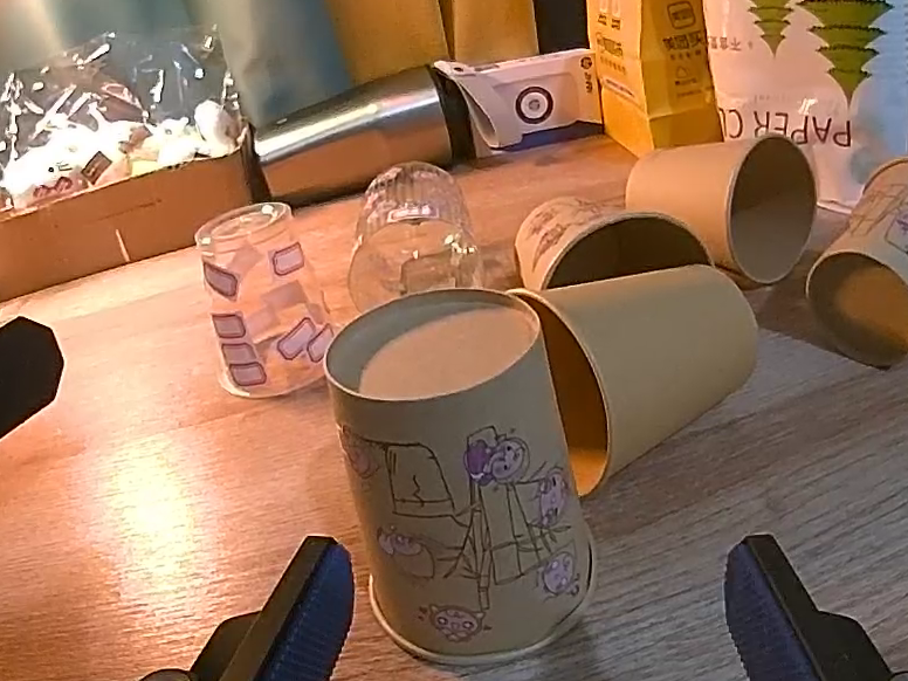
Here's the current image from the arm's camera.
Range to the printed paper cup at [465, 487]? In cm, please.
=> ~16.2 centimeters
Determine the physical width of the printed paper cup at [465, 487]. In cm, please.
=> ~5.5 centimeters
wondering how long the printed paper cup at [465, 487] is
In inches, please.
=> ~4.1 inches
